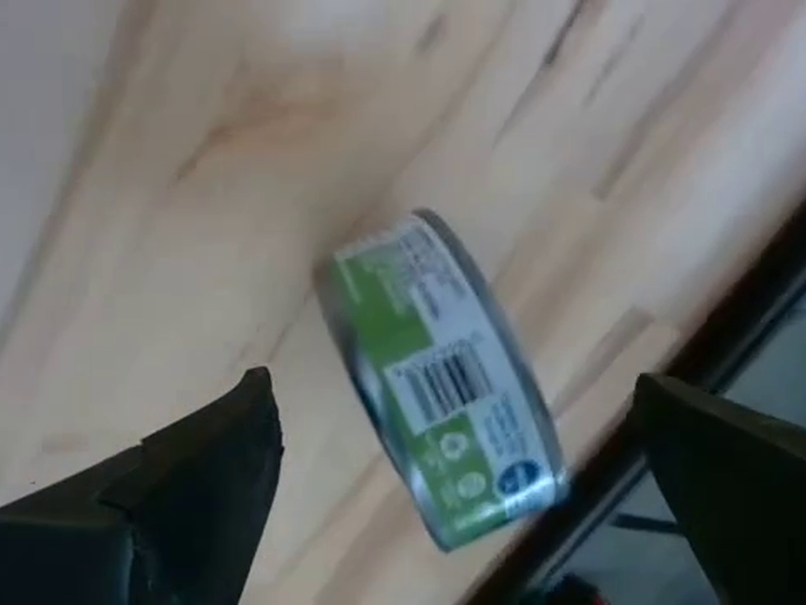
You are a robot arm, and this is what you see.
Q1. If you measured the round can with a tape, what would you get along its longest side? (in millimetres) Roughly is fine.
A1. 68 millimeters.

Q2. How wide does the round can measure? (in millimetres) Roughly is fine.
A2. 32 millimeters.

